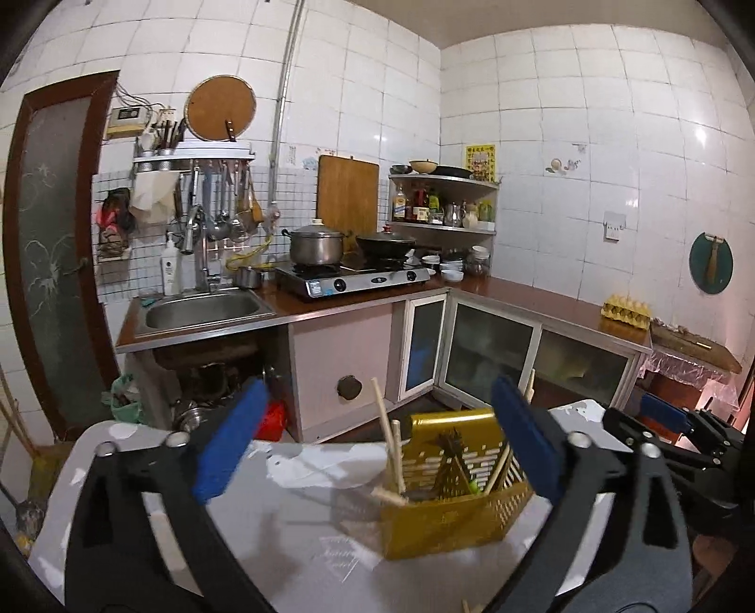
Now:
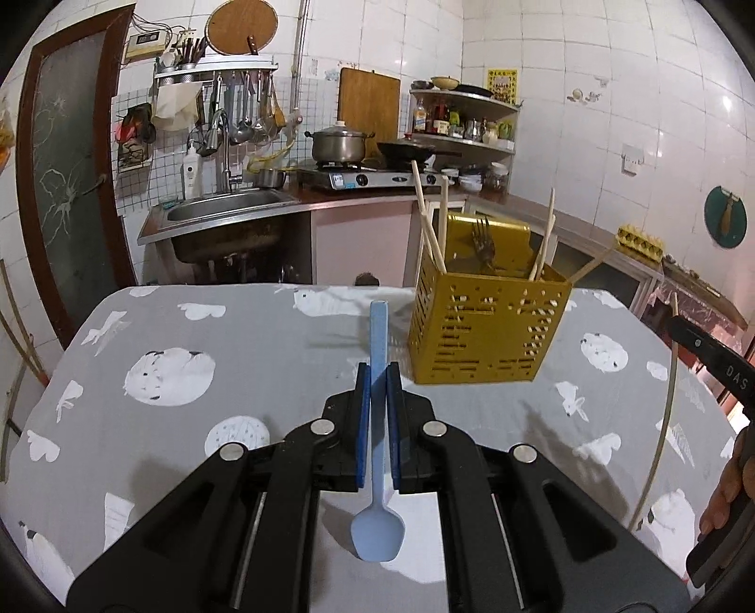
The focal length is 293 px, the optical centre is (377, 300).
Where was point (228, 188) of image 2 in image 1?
[207, 287]
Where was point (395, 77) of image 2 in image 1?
[374, 162]
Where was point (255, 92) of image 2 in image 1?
[233, 183]
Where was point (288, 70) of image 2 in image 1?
[266, 159]
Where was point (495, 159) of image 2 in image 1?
[476, 242]
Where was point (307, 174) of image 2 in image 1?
[285, 277]
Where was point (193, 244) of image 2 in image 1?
[171, 354]
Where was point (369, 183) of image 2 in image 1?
[347, 287]
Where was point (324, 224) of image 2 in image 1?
[302, 333]
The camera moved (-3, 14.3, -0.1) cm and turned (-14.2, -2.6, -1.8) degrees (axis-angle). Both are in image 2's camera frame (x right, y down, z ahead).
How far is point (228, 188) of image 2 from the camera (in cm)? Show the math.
Same point in image 1: (207, 287)
Lens distortion: too large to triangulate
Depth: about 115.7 cm
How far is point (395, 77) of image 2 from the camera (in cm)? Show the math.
Same point in image 1: (374, 162)
Lens distortion: too large to triangulate
Depth: about 146.1 cm
